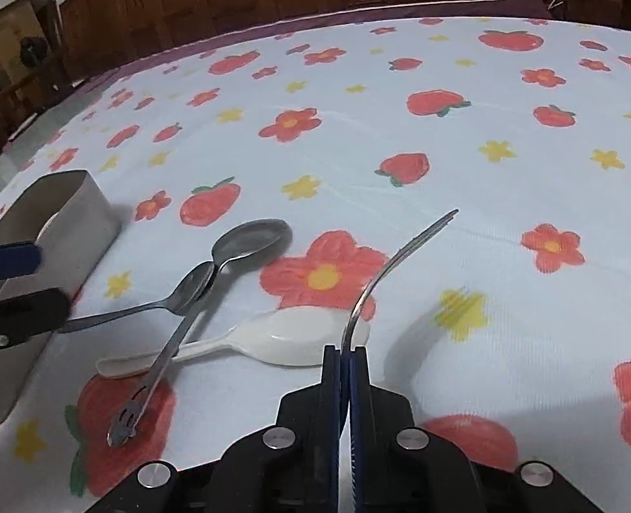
The spot at column 303, row 132 lies at roughly 32.3 cm from the camera.
The camera is separated from the spot at column 212, row 343 by 19.2 cm.
In the comparison between the spot at column 315, row 101 and the spot at column 139, row 32, the closer to the camera is the spot at column 315, row 101.
From where the picture was taken, the spot at column 362, row 394 is about 9.6 cm away.
The distance from the camera to the spot at column 136, row 486 is 6.2 cm.
The camera depth at the spot at column 46, row 300 is 13.9 cm.
